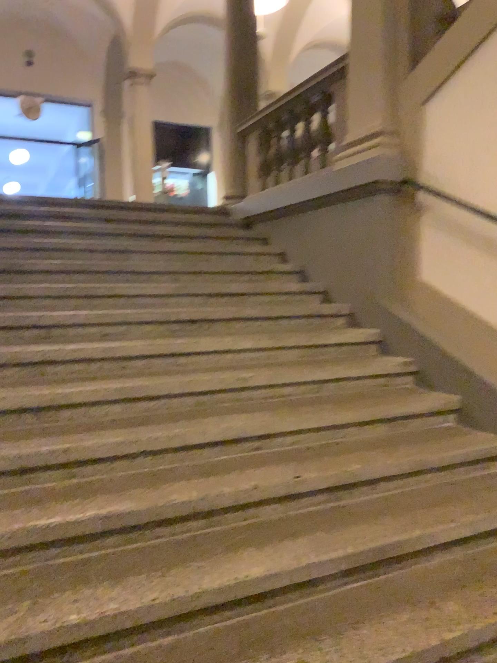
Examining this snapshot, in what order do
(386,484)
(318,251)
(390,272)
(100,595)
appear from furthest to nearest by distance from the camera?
(318,251), (390,272), (386,484), (100,595)

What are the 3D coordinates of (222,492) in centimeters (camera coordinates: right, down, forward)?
(-10, 64, 211)

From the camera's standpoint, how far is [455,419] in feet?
9.62

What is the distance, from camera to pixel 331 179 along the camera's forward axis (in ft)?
12.3

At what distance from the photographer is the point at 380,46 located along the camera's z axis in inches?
141

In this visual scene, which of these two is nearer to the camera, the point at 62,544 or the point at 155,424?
the point at 62,544

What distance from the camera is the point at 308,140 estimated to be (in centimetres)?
471

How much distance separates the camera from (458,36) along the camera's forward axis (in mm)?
3037

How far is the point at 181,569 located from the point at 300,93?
13.6ft

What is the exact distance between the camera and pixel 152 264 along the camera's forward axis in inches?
158

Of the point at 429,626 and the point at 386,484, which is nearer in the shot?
the point at 429,626

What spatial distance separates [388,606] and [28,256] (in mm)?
3115

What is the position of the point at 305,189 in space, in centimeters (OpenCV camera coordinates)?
(43, -100, 408)

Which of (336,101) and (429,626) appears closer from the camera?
(429,626)

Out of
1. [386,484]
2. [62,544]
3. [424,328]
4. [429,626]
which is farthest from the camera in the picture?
[424,328]

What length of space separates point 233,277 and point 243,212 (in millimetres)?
1112

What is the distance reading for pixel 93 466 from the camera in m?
2.21

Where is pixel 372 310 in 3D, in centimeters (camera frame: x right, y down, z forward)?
(82, -9, 359)

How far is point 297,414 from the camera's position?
2.69 metres

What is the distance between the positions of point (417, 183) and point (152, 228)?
92.6 inches

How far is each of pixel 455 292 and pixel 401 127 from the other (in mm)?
1138

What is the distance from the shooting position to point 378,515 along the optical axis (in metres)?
2.17

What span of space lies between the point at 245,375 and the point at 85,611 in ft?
5.09
